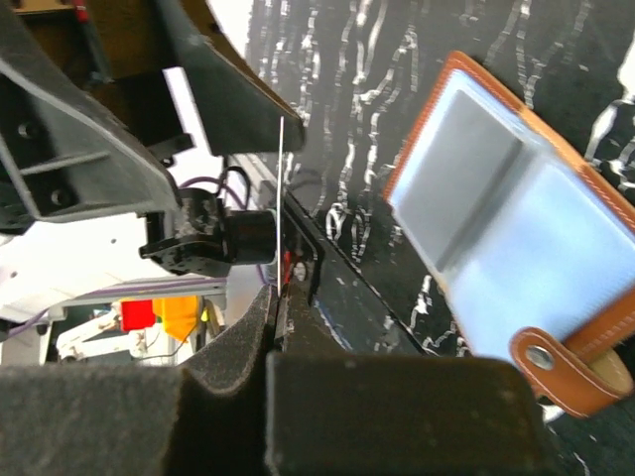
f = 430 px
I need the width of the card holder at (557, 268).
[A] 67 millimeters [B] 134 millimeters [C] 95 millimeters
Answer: C
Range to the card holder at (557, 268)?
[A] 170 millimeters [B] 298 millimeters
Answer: A
